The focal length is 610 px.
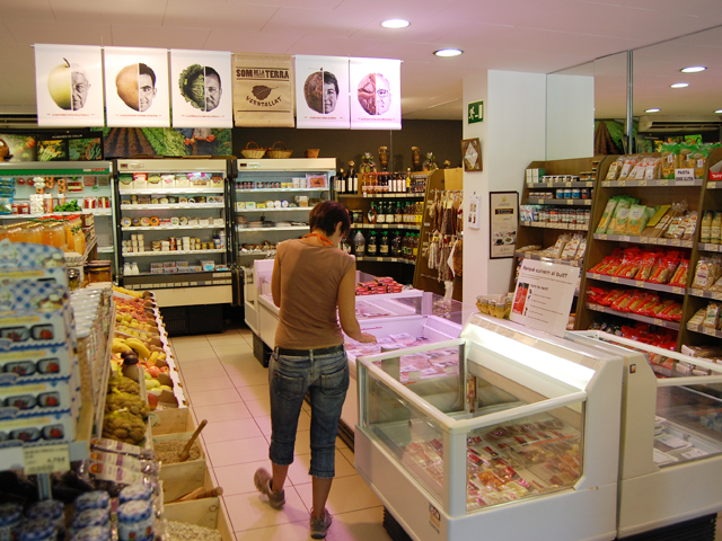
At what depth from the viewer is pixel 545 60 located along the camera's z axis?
6.00 m

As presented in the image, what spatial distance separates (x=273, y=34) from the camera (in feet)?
15.8

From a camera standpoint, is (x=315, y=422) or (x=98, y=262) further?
(x=98, y=262)

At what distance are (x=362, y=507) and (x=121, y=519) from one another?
2280mm

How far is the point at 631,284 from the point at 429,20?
2753 millimetres

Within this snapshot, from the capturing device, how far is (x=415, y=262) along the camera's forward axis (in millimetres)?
8110

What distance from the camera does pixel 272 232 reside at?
28.7 ft

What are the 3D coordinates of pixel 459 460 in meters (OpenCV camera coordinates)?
(0.37, 0.71, 2.31)

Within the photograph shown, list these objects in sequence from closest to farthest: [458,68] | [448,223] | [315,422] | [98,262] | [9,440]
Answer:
[9,440] → [315,422] → [98,262] → [458,68] → [448,223]

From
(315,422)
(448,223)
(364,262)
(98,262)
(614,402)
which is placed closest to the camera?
(614,402)

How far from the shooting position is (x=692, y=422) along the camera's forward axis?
293 centimetres

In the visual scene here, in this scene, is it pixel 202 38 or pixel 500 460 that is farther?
pixel 202 38

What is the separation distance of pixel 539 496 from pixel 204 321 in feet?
20.3

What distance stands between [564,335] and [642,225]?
3.00 meters

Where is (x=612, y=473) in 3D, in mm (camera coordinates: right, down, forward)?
(1051, 854, 2588)

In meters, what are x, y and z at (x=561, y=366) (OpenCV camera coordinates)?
(0.86, 0.41, 2.65)

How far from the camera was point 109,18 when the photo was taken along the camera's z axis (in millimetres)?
4243

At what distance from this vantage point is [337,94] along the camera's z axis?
17.1 ft

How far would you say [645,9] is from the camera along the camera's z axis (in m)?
4.33

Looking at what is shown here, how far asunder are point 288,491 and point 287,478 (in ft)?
0.62

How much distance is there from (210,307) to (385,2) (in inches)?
199

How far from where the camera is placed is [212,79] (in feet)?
15.9
